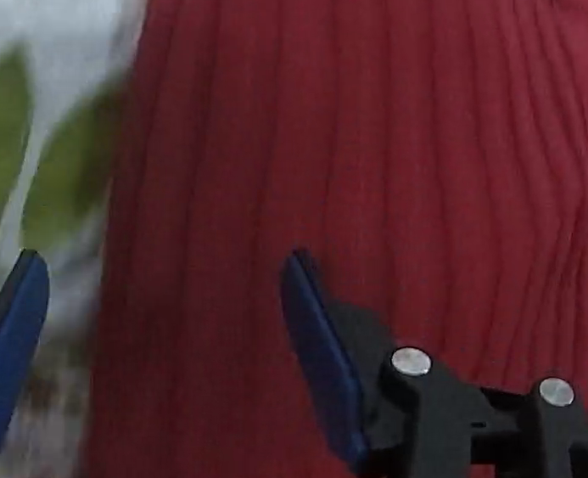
- which is deeper pixel (373,383) or the red sweater @ (417,105)
- the red sweater @ (417,105)
- What's the z-distance of pixel (95,441) from the camera?
- 0.12 metres
- From where this photo was taken, how far away is pixel (37,195)?
- 0.12 metres
